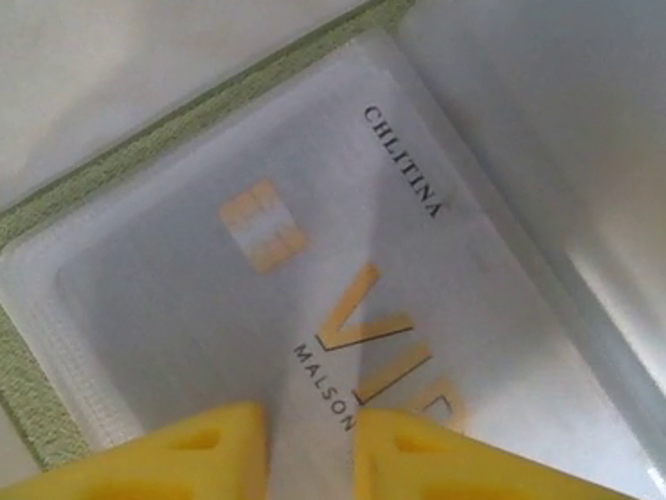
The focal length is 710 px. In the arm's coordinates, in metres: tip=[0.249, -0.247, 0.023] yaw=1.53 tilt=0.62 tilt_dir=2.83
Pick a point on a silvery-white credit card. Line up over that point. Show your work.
Silvery-white credit card: pixel (312, 263)
Where the gripper would land: (305, 438)
Error right in the image ≈ 0.000 m
Error up in the image ≈ 0.024 m
Image right, in the arm's axes = (cos(yaw), sin(yaw)) = (cos(1.53), sin(1.53)) = (0.041, 0.999)
Image up, in the arm's axes = (-sin(yaw), cos(yaw)) = (-0.999, 0.041)
Move = error right * image right + error up * image up = 0.000 * (0.041, 0.999) + 0.024 * (-0.999, 0.041) = (-0.024, 0.001) m
New position = tip + move = (0.249, -0.247) + (-0.024, 0.001) = (0.225, -0.246) m
Distance to move = sqrt((-0.024)^2 + 0.001^2) = 0.024 m
Already lined up (within 0.02 m)? 0.024 >= 0.02, so no
